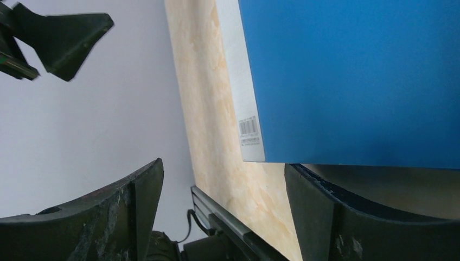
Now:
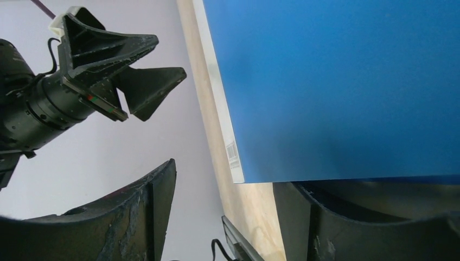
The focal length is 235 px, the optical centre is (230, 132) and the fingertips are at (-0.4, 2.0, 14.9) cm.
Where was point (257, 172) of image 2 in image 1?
[282, 151]
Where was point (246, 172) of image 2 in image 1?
[268, 150]
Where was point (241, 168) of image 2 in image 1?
[262, 146]
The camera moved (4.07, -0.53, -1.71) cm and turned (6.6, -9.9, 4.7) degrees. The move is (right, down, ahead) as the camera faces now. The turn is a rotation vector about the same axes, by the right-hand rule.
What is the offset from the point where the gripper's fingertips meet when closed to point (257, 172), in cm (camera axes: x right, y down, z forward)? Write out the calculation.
Match in image 1: (282, 151)
Lens distortion: small
With the camera's turn undone = (282, 151) rotated by (-6.6, 9.9, -4.7) degrees = (331, 174)
Parallax in x = 331 − 257 = 74 px
Pixels from centre = 331 − 230 = 101 px
Depth = (focal length × move right − pixels from centre × move ahead) ÷ parallax = (235 × 4.07 − 101 × (-1.71)) ÷ 74 = (956.45 − (-172.71)) ÷ 74 = 1129.16 ÷ 74 = 15.3 cm
Right of the camera = (x − centre x) × depth ÷ focal length = (257 − 230) × 15.3 ÷ 235 = 1.8 cm
Down from the camera = (y − centre y) × depth ÷ focal length = (172 − 132) × 15.3 ÷ 235 = 2.6 cm
Offset = (right, down, depth) − fingertips = (1.8, 2.6, 15.3) − (-0.4, 2.0, 14.9) = (2.2, 0.6, 0.4) cm
Between the fingers? maybe
